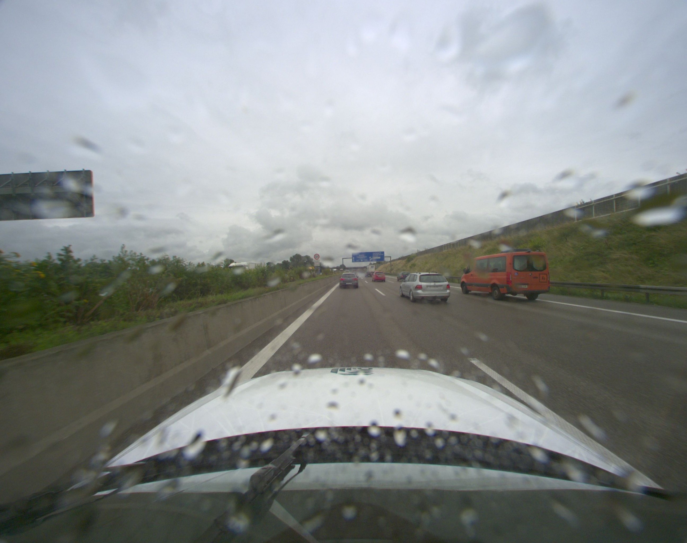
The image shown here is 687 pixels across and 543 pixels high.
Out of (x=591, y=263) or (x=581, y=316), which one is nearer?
(x=581, y=316)

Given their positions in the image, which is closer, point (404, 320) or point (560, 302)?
point (404, 320)

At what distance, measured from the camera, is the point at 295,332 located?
6.42 metres

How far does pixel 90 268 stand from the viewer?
4055 millimetres

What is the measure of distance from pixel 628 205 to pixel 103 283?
35.7 metres

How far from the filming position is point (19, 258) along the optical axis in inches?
128

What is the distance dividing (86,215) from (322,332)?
1931 cm

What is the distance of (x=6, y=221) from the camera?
16.4 m

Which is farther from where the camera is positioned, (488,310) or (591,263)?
(591,263)

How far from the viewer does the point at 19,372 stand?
183 centimetres

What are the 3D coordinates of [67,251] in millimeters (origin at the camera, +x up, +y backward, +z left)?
(264, -3785, 4136)

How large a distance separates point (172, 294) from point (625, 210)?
34.5m

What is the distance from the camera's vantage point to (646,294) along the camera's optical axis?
1140cm

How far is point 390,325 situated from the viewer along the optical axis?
708 centimetres

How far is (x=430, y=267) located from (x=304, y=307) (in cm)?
5319

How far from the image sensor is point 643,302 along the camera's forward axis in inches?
446

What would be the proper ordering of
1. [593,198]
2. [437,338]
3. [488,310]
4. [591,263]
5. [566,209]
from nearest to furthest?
[437,338], [488,310], [591,263], [566,209], [593,198]

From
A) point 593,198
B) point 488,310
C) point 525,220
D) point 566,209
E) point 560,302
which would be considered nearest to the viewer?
point 488,310

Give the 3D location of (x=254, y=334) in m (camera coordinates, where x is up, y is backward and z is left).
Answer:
(-1.42, -5.77, 2.11)

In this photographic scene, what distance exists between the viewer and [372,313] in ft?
30.3

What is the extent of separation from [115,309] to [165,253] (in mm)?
2072

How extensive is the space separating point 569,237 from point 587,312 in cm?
2224

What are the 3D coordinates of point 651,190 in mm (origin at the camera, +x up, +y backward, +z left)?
(6557, -21560, -25436)
